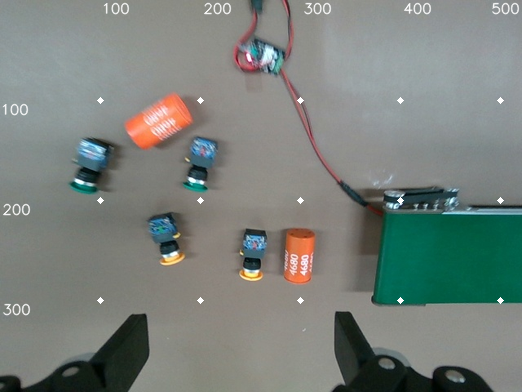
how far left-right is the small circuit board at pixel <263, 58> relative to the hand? Right 0.4 in
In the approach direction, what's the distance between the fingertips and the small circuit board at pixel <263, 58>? 11.5 in
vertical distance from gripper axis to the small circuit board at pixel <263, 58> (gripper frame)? Up 9.2 in
